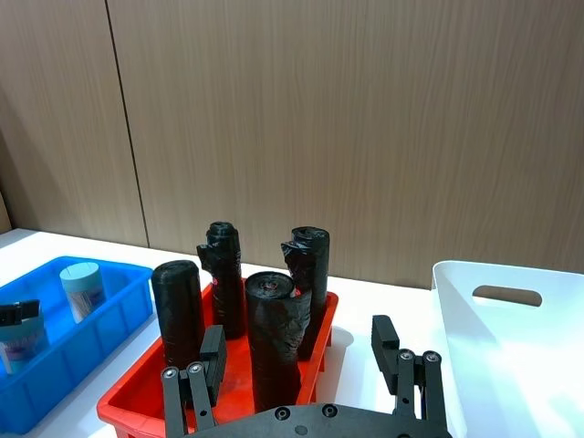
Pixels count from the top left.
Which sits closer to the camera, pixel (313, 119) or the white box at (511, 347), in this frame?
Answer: The white box at (511, 347), I think.
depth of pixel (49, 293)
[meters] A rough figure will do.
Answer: Looks like 0.55 m.
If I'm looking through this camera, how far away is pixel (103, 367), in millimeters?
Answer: About 447 mm.
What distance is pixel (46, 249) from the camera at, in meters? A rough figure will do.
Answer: Maybe 0.77 m.
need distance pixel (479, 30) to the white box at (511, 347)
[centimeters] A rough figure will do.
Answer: That's roughly 41 cm.
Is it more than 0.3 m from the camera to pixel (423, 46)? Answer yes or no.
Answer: yes
